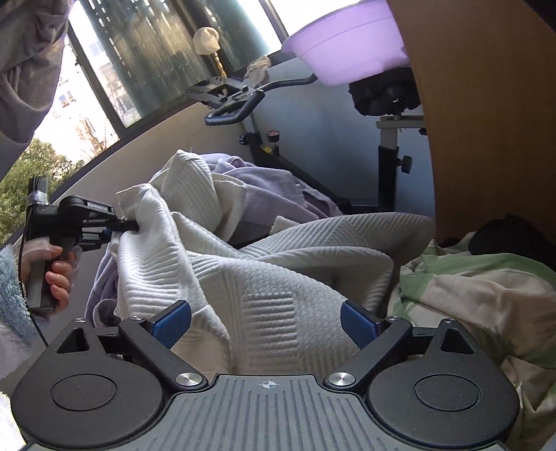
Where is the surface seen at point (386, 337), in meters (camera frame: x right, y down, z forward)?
(0.039, 0.032, 0.074)

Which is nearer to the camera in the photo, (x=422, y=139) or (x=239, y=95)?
(x=422, y=139)

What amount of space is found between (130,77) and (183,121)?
0.478 meters

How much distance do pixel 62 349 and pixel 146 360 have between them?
0.035 m

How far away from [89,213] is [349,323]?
35.5cm

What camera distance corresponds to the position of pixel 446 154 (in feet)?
1.134

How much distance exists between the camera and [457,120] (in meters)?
0.291

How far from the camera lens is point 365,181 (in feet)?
4.057

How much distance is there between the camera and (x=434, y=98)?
297mm

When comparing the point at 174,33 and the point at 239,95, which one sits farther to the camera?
the point at 174,33

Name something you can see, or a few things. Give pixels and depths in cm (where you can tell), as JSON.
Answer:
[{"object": "exercise bike", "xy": [236, 104]}, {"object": "purple basin", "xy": [348, 42], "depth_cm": 46.7}, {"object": "cream ribbed garment", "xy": [243, 278], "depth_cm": 24.0}]

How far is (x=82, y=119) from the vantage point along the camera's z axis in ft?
3.283

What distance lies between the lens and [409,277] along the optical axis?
10.09 inches

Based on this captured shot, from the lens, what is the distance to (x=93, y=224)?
1.039ft

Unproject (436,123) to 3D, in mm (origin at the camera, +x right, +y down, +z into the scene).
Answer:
(278, -190, 324)

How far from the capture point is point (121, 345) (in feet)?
0.244

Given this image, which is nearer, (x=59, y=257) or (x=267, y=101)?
(x=59, y=257)

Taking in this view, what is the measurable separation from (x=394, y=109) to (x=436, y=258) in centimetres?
55.6
